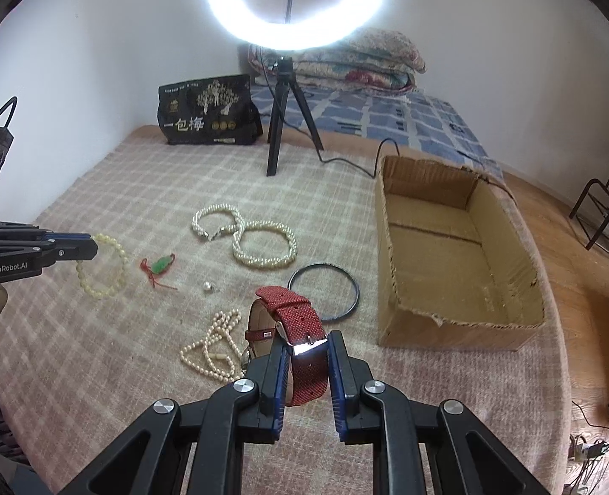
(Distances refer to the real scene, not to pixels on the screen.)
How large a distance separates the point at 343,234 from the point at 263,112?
57.5 cm

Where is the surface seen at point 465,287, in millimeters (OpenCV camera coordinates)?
(182, 42, 253)

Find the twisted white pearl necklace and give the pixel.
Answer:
(245, 238)

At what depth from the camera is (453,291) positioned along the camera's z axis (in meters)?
0.249

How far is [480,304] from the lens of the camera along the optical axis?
0.235 meters

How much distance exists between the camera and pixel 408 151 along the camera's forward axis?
0.504 m

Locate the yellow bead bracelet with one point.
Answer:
[102,265]

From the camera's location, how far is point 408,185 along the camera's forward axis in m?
0.365

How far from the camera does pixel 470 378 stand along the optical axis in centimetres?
18.6

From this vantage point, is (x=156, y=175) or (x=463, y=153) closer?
(x=156, y=175)

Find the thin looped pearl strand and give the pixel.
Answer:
(211, 348)

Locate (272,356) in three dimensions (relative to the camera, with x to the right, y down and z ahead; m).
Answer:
(-0.012, 0.042, 0.095)

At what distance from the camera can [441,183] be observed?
351 millimetres

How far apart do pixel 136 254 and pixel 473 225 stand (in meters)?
0.473

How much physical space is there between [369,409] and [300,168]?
0.400m

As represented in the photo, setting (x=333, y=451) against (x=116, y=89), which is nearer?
(x=333, y=451)

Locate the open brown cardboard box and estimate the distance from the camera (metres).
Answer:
(455, 261), 0.284 metres

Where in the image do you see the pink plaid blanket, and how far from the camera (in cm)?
[111, 388], 16.9 cm

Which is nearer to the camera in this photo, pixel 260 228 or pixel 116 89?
pixel 260 228

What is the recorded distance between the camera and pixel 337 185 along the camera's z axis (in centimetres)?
39.1

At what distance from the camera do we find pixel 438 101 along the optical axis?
1127 mm

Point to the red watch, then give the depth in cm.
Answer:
(298, 316), 11.2 cm

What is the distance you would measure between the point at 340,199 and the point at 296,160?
0.132 metres
